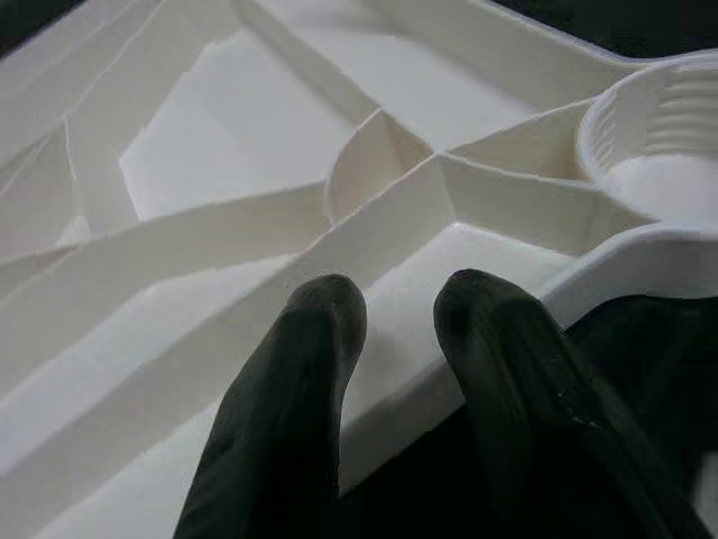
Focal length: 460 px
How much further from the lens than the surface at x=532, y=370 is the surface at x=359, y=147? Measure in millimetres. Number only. 89
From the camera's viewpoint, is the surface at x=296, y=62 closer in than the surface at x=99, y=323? no
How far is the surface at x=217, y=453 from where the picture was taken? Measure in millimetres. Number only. 59
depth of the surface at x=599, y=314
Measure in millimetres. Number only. 113
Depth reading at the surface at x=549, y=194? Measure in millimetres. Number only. 118
